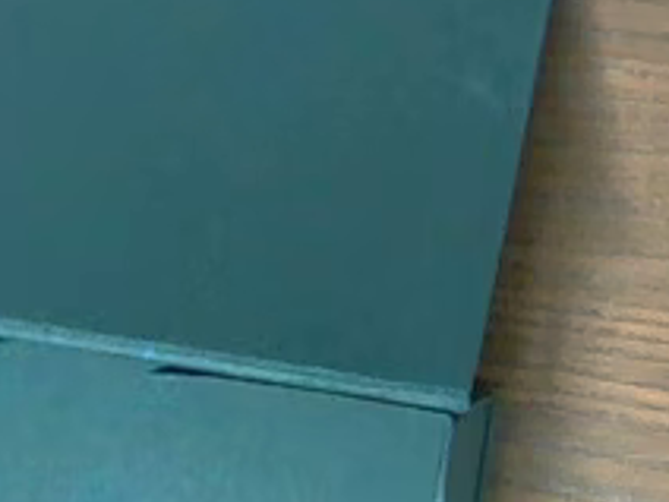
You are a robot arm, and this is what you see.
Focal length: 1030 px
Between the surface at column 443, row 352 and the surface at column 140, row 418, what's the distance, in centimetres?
~13.9 cm.
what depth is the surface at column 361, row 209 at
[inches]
~10.8 in.
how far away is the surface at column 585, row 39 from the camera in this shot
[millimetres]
~322 mm.
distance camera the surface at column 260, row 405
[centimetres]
~34.0 cm.
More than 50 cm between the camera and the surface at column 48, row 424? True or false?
False.
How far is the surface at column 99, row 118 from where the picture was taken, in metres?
~0.305 m.
